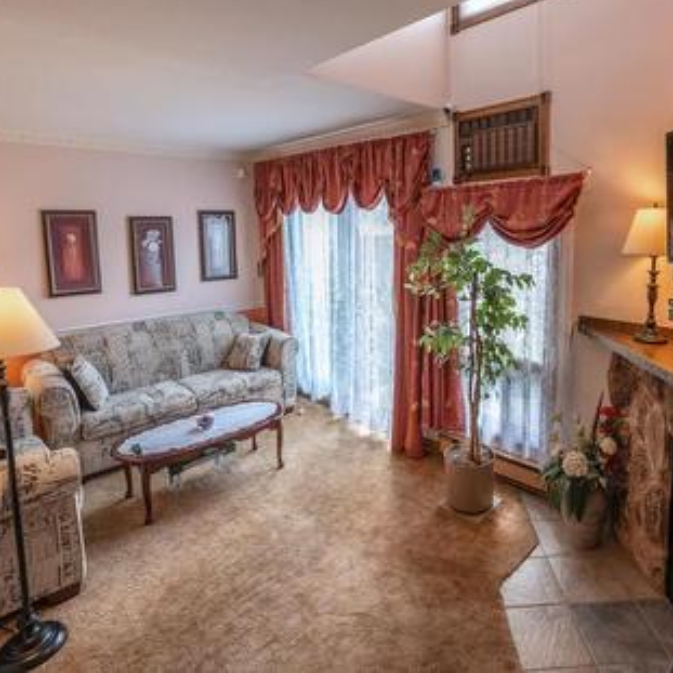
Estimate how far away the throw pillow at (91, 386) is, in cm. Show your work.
Endpoints: (75, 357), (104, 406)
True span ≈ 39.9 cm
Apparent span = √((104 − 75)² + (406 − 357)²) = 57 px
Focal length ≈ 510 px
Distance = focal length × true span / apparent span = 510 × 39.9 / 57 = 357.0 cm
